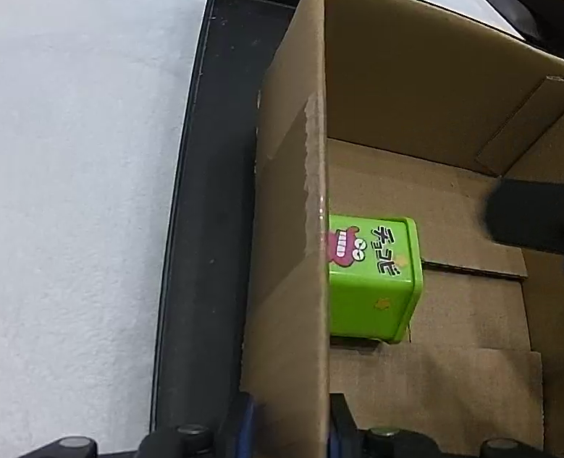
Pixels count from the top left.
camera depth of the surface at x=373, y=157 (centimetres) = 27
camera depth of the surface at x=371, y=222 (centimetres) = 21
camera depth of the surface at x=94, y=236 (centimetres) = 23
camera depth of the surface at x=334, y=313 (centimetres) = 20
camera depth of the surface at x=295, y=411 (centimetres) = 13
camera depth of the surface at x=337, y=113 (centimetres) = 26
